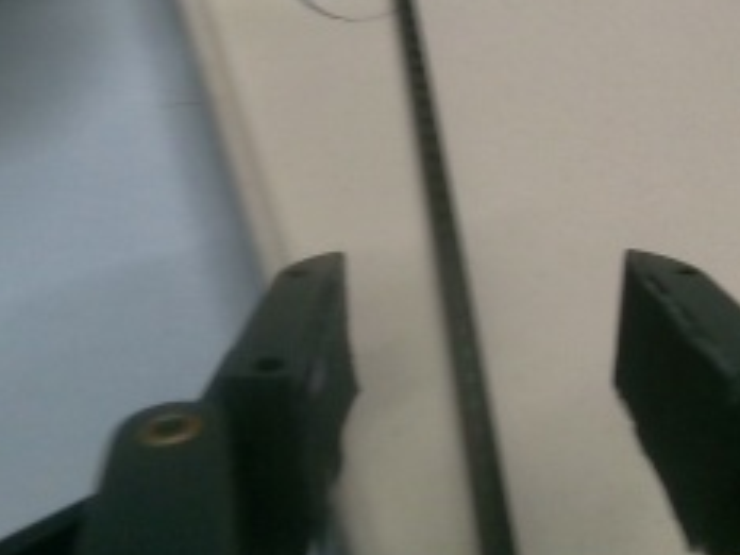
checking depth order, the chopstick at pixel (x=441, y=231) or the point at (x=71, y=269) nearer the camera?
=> The point at (x=71, y=269)
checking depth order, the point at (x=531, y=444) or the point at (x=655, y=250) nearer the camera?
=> The point at (x=531, y=444)
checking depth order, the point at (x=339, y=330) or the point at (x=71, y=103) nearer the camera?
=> The point at (x=339, y=330)
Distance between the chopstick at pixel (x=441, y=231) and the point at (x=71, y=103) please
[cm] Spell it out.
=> Eight centimetres
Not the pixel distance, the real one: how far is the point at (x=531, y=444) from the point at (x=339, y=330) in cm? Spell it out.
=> Six centimetres
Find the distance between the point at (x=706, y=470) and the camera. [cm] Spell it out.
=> Seven centimetres
